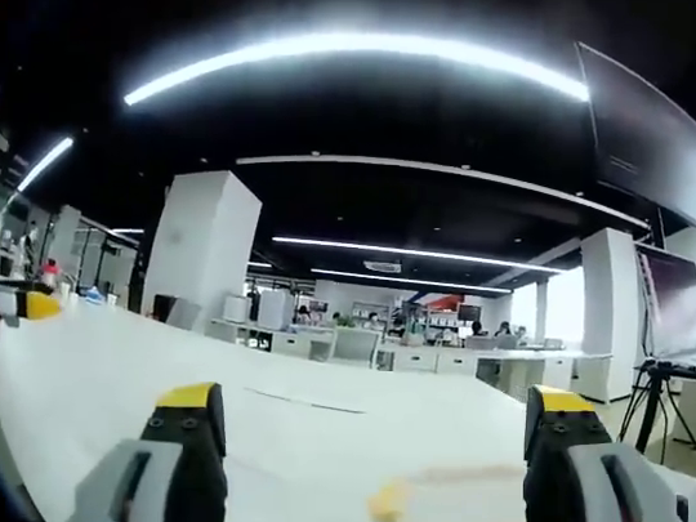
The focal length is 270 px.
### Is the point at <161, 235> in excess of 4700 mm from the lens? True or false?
false

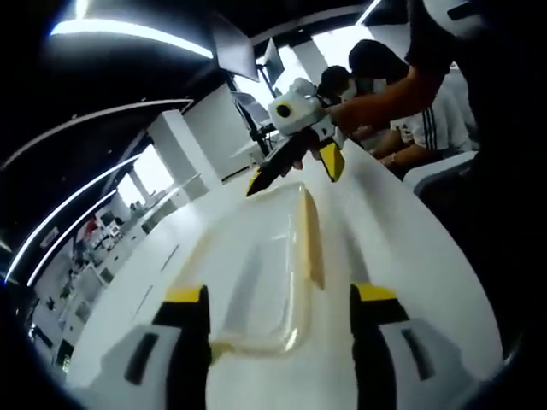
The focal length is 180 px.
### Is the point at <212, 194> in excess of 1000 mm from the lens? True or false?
false

